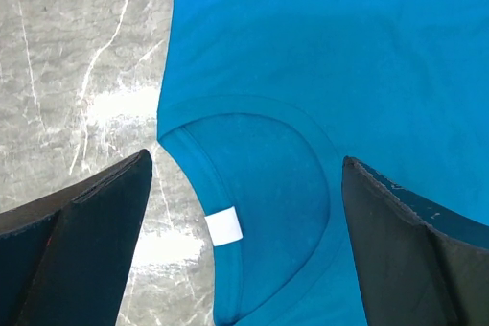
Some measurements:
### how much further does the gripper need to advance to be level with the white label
Roughly 1.5 inches.

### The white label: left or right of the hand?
Confirmed: left.

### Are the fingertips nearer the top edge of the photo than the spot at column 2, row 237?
Yes.

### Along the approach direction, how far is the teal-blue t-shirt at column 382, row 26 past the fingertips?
I'd say 7.0 inches.

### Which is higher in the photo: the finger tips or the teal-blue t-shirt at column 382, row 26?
In the photo, the teal-blue t-shirt at column 382, row 26 appears higher than the finger tips.

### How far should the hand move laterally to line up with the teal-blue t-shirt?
Roughly 4.1 inches to the right for the teal-blue t-shirt.

